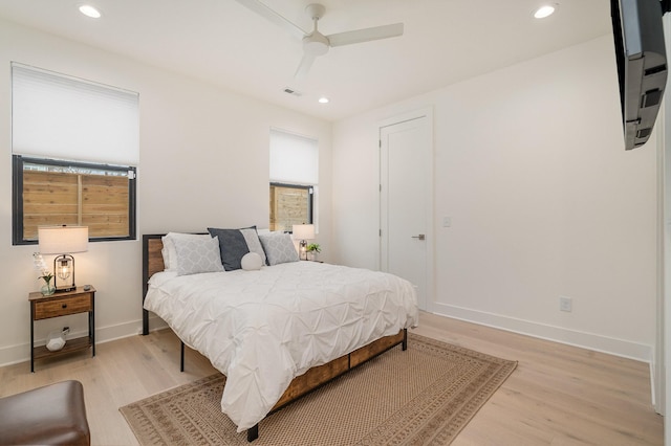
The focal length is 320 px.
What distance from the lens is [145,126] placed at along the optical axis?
335 centimetres

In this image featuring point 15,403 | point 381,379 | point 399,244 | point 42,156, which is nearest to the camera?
point 15,403

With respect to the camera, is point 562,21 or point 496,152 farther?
point 496,152

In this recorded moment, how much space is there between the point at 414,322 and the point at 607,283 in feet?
5.81

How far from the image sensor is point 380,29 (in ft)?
7.65

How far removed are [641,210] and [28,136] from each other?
17.3 feet

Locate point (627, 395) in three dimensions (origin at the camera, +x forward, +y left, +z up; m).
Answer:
(2.17, -1.98, -1.17)

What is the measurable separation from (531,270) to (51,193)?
467 centimetres

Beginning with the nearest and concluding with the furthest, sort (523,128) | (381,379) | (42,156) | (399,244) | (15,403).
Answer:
(15,403)
(381,379)
(42,156)
(523,128)
(399,244)

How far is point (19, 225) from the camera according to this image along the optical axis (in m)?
2.71

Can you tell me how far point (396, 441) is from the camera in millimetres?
1717

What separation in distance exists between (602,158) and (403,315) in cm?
229

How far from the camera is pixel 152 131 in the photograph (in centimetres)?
339

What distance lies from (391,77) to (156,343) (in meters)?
3.74

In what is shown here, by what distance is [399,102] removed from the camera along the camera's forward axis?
14.5 ft

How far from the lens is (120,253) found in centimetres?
322

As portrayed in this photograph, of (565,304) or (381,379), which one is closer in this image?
(381,379)

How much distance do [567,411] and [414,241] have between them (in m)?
2.51

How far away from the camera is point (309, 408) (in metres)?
2.00

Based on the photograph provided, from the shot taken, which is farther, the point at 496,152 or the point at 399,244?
the point at 399,244

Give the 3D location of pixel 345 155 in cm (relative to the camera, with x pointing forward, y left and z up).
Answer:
(518, -16, 110)

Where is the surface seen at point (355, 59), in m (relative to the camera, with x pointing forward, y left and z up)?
(3.24, -0.21, 1.66)

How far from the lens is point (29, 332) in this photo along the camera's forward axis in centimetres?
272
